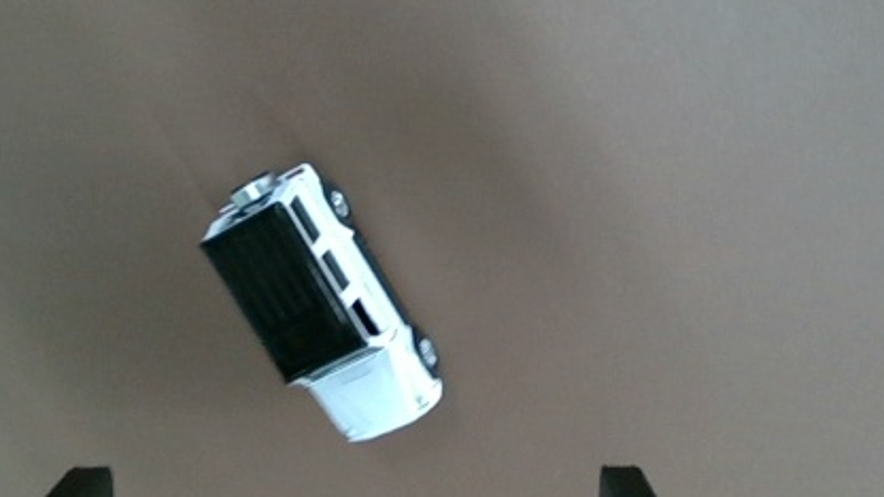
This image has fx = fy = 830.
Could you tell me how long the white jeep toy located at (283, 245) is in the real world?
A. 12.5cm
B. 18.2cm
A. 12.5cm
